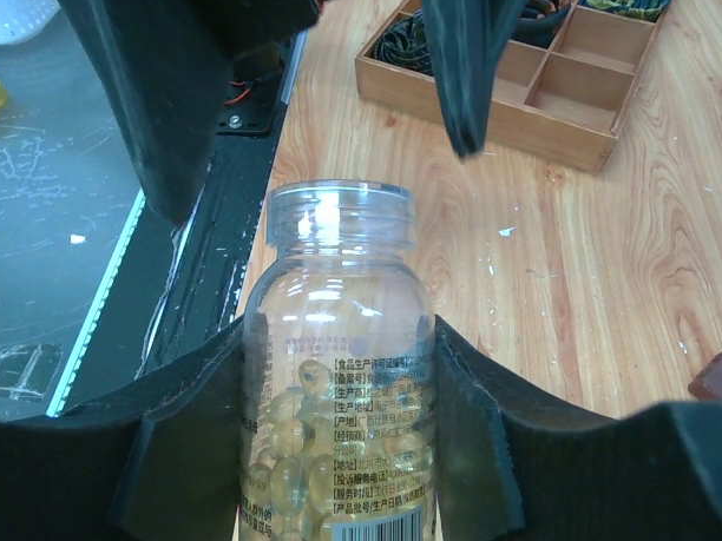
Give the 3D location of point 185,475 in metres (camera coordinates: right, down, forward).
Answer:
(-0.031, 0.037, 0.082)

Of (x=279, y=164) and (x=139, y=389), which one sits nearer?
(x=139, y=389)

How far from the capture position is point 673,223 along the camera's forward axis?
1.303 feet

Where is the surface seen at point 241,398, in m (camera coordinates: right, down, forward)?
(-0.030, 0.032, 0.116)

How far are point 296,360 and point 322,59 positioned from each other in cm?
51.4

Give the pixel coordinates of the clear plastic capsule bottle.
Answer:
(337, 375)

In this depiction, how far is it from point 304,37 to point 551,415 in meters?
0.59

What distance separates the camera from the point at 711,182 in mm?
415

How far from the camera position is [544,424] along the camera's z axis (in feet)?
0.20

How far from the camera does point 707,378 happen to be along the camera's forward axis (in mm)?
311

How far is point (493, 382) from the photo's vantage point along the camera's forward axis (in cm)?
9.0

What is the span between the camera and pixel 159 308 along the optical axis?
0.39 meters

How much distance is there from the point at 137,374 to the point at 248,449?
30.0 centimetres

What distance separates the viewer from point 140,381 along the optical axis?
0.300 feet

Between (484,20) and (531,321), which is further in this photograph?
(531,321)

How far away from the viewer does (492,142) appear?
1.495ft

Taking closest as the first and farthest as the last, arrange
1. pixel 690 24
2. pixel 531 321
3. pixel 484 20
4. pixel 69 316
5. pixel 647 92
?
pixel 484 20 → pixel 531 321 → pixel 69 316 → pixel 647 92 → pixel 690 24
